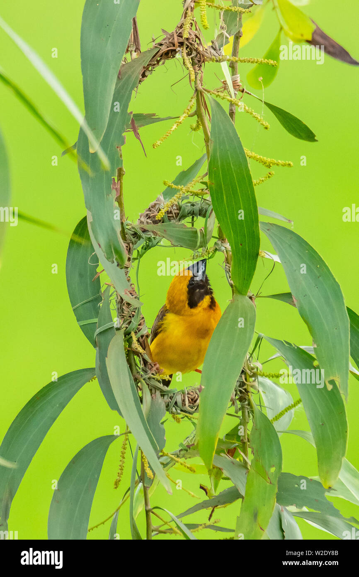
Give me the width of the drooping leaf near (104, 180), please. No need to be exact.
2 centimeters
Is the breadth of the long narrow leaf near (77, 491) smaller than 5 centimeters?
yes
What's the span of the yellow catkin near (243, 60) along its longest direction? No need to be exact.
4 centimeters
whats closer to the camera the long narrow leaf near (77, 491) or the drooping leaf near (104, 180)
the drooping leaf
Depth estimate for the plant stem near (235, 67), please. No need to be exact.
49 centimeters
